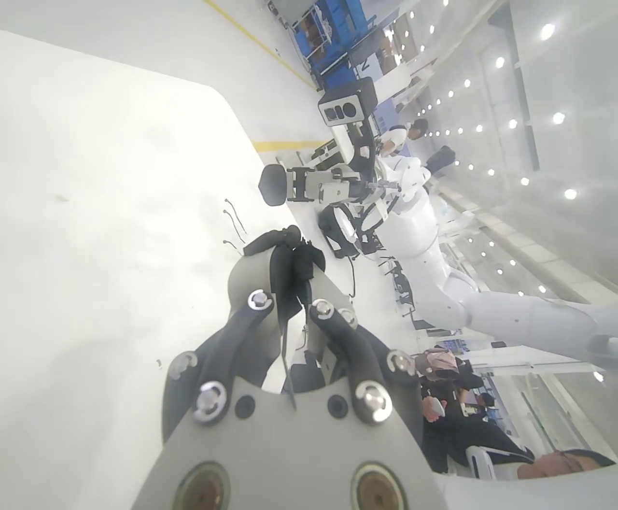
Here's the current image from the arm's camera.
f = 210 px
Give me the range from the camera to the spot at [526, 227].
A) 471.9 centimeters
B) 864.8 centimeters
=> A)
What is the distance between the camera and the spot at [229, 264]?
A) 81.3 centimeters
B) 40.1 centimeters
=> B)
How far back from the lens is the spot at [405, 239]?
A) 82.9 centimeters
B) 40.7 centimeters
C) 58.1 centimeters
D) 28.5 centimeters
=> B)
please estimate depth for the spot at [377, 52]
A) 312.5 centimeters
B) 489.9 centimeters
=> B)
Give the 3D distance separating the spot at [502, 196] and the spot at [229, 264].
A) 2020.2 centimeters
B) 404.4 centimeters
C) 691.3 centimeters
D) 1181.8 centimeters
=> C)
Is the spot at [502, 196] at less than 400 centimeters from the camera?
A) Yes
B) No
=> B)
